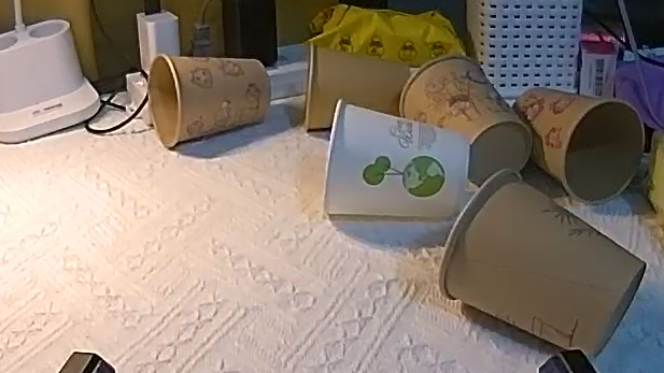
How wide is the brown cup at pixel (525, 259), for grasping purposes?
~5.8 cm.
